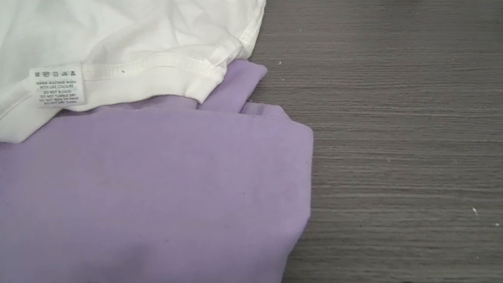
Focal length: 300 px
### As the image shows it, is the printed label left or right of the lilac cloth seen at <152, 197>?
left

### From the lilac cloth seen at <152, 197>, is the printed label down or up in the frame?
up

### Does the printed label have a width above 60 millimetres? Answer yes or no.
no

